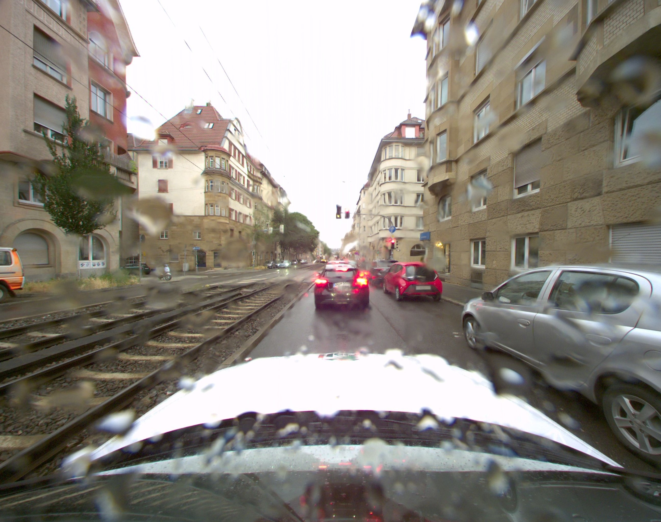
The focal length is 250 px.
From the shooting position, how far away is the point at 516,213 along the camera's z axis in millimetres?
9282

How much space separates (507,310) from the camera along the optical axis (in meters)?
3.38

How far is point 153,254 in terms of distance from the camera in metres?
34.6

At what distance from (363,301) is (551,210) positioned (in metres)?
6.58

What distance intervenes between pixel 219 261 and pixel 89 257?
19.4 meters

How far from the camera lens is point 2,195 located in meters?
12.0

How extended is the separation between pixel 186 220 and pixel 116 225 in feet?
56.6

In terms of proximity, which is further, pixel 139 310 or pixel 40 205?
pixel 40 205

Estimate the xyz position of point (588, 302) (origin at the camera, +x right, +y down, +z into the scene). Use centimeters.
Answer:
(285, 48, 278)

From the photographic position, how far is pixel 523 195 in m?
8.93

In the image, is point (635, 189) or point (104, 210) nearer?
point (635, 189)

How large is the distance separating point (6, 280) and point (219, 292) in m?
6.93

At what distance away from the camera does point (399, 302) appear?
8953 mm

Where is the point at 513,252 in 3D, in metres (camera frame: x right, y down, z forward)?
(7.02, -0.25, 9.71)

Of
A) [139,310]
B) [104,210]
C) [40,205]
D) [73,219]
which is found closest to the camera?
[139,310]

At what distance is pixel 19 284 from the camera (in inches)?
357

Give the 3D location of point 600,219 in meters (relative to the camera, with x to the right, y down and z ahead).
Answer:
(6.81, -1.01, 6.36)

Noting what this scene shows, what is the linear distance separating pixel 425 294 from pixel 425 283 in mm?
508

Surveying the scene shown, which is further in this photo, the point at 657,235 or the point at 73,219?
the point at 73,219

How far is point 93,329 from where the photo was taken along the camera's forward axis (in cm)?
544

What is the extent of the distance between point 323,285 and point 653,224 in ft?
25.6

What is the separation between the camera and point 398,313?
897 centimetres

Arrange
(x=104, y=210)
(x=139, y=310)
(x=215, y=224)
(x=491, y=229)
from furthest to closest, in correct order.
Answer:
1. (x=215, y=224)
2. (x=104, y=210)
3. (x=491, y=229)
4. (x=139, y=310)
